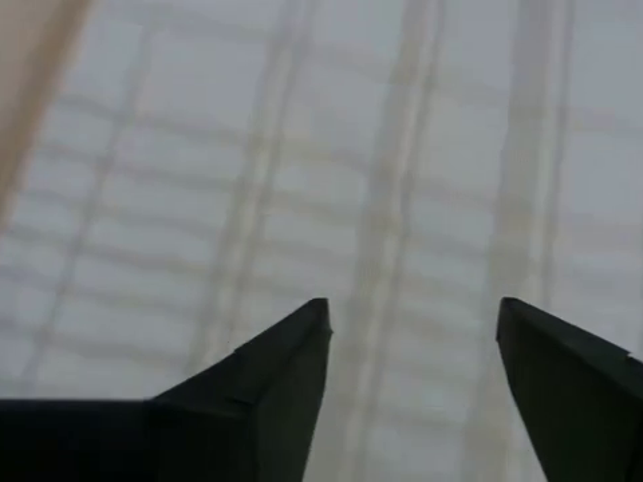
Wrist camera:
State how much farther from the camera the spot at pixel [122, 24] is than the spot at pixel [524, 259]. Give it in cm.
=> 3.1
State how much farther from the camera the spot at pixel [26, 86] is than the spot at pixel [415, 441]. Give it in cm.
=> 4.0
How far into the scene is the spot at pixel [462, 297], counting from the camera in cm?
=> 19.7
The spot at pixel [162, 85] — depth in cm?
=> 22.3
